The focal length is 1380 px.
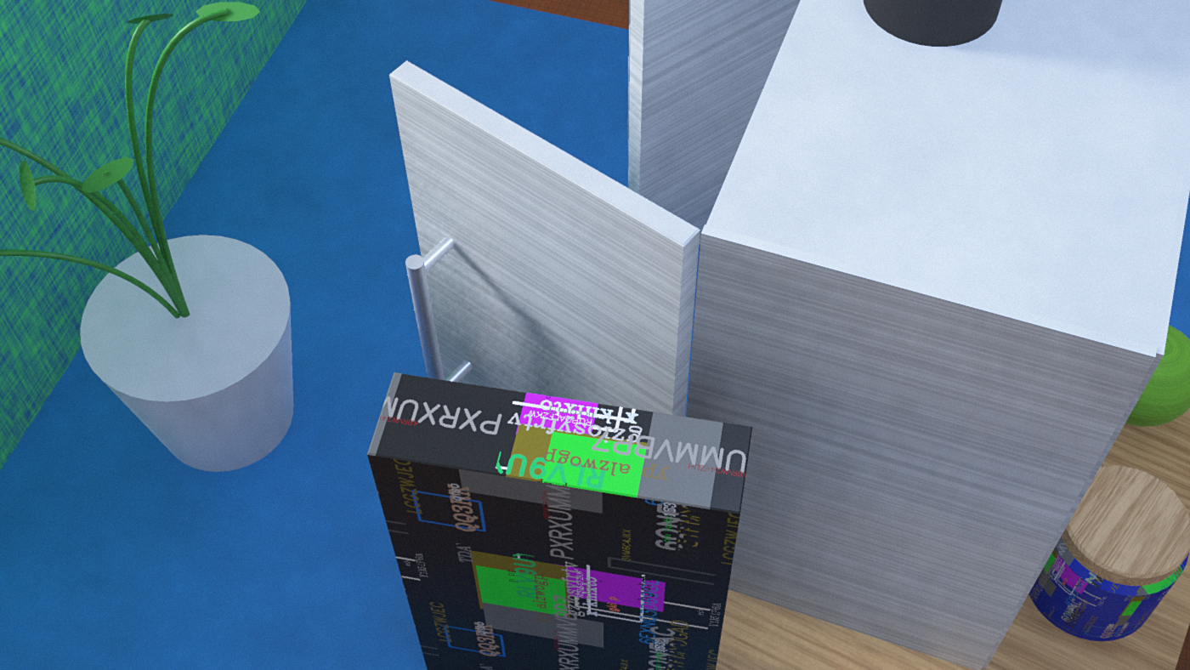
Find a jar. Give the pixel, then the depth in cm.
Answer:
[1114,556], 87.5 cm

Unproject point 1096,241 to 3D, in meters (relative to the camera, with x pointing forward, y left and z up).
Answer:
(0.673, -0.244, 0.045)

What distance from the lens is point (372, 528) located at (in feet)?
3.29

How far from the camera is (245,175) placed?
1206 millimetres

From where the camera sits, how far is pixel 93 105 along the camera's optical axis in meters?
1.03

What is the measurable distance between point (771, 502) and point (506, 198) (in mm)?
258

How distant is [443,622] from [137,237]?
1.021 ft

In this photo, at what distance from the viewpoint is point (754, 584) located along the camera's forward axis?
951mm

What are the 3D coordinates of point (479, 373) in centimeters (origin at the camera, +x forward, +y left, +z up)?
(93.7, 7.8, -2.6)

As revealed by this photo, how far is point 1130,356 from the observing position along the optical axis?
0.64 meters

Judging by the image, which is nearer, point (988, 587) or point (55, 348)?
point (988, 587)

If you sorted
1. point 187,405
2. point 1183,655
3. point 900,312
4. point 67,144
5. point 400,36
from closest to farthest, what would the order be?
point 900,312 < point 187,405 < point 67,144 < point 400,36 < point 1183,655

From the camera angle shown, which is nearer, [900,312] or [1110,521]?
[900,312]

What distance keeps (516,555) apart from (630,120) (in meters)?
0.36

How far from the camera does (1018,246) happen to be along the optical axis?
672 mm

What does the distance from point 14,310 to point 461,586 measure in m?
0.42

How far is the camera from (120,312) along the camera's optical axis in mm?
958

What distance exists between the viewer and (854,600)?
91.8 cm
